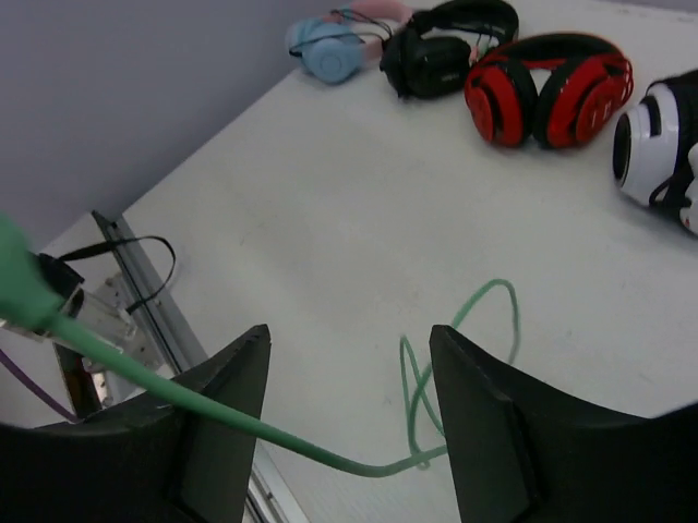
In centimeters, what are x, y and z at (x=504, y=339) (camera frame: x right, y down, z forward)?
(13.3, 6.6, 37.8)

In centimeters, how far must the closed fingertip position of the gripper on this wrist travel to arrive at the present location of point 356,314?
29.9

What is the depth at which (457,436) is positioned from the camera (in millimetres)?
114

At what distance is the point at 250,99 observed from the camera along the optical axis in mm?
771

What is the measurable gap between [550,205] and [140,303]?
50.6 centimetres

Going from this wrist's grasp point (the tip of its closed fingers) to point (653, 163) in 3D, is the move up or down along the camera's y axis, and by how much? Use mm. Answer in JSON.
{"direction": "up", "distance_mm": 104}

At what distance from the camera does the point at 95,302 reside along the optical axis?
0.49 meters

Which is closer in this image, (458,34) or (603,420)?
(603,420)

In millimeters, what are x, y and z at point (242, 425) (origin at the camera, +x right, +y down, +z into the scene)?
(-27, 39, 103)

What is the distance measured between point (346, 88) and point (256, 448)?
0.53m

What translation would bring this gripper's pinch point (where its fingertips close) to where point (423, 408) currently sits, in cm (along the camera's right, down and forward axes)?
(6.2, 10.1, 22.2)

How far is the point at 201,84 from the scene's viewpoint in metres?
0.71

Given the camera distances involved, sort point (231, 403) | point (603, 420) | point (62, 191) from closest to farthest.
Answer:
1. point (603, 420)
2. point (231, 403)
3. point (62, 191)

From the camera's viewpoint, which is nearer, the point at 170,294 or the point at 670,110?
the point at 670,110

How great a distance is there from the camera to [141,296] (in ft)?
1.89

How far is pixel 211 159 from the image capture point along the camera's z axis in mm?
701

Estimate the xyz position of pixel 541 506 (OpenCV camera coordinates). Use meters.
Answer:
(0.029, 0.038, 0.066)

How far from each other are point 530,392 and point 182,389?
0.225 feet

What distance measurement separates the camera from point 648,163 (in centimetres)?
34.2

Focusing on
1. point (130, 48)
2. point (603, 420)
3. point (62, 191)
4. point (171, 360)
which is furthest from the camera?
point (62, 191)

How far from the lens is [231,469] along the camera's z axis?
0.10 m

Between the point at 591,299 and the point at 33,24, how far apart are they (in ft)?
2.40

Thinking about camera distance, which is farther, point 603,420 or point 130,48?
point 130,48

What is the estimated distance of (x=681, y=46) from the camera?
485mm

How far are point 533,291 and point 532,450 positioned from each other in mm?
352

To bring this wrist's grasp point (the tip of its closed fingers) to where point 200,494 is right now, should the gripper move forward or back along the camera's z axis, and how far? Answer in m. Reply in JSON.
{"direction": "back", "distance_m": 0.067}

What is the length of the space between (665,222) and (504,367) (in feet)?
1.24
